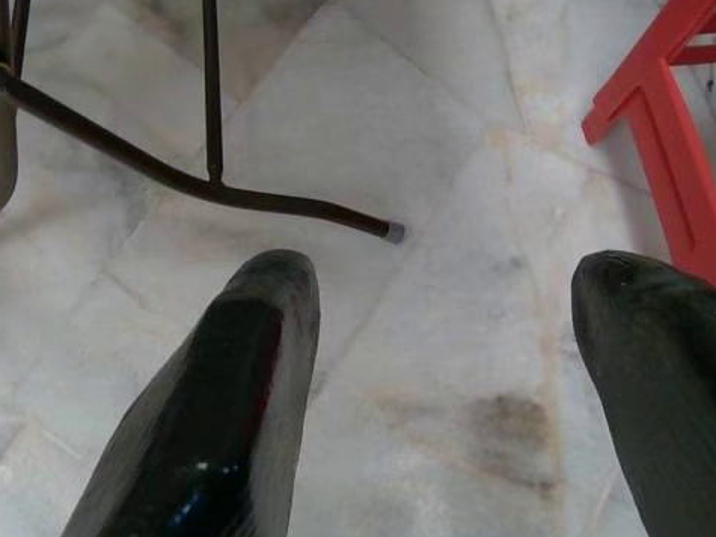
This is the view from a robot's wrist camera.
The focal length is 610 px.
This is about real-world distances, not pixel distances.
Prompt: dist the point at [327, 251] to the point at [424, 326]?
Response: 0.160 m

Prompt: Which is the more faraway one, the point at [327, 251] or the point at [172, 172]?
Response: The point at [327, 251]

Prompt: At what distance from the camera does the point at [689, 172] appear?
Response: 0.622 m

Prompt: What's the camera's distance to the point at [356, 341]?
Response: 0.747 m

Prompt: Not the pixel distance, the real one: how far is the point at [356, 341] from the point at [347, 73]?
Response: 0.413 m

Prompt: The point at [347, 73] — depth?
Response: 0.902 m

